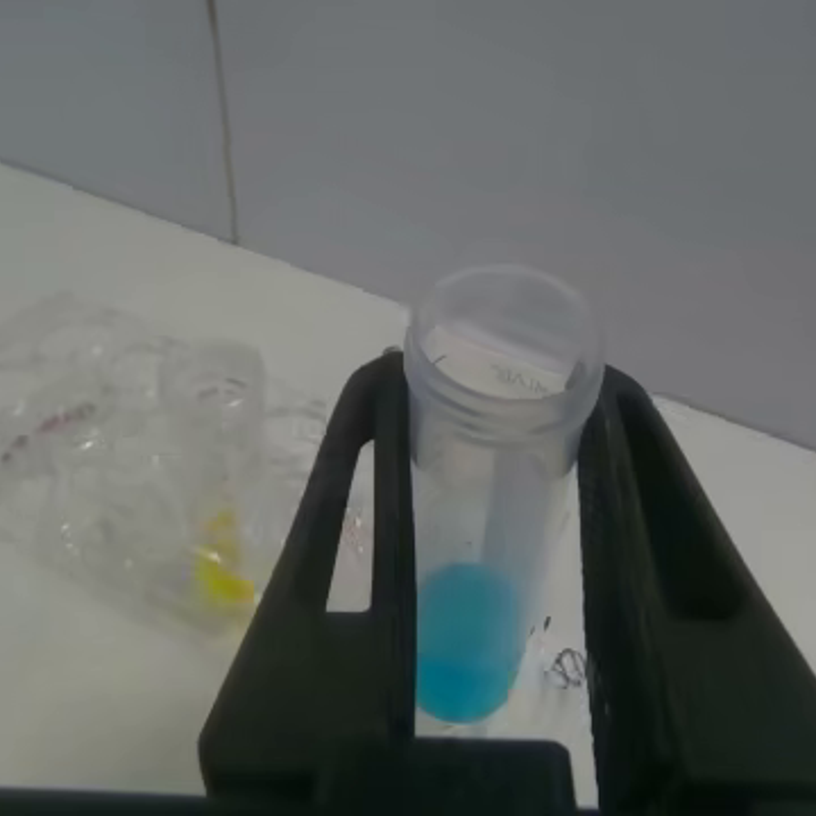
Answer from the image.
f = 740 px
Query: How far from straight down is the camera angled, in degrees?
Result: 50°
